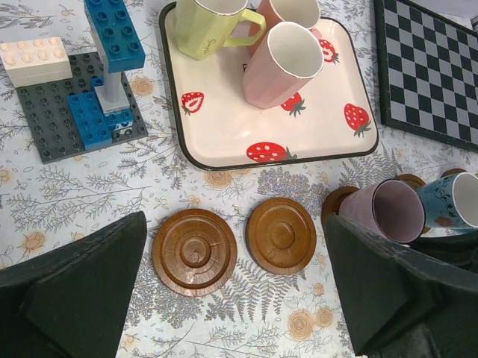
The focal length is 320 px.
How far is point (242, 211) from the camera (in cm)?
45.3
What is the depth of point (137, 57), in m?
0.27
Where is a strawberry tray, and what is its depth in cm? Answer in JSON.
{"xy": [237, 136], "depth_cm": 47.5}
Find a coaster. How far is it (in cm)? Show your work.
Pixel: (195, 250)
Opposite edges: (175, 214), (213, 291)
Span in the image = √((213 − 175)² + (291 − 214)²) = 86 px
Actual span ≈ 10.8 cm
Depth = focal length × actual span ÷ span in the image = 320 × 10.8 ÷ 86 = 40.2 cm
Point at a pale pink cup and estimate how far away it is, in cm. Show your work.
Pixel: (300, 61)
Opposite edges: (245, 100), (311, 34)
Span in the image = √((311 − 245)² + (100 − 34)²) = 93 px
Actual span ≈ 12.6 cm
Depth = focal length × actual span ÷ span in the image = 320 × 12.6 ÷ 93 = 43.4 cm
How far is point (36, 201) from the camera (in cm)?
36.3
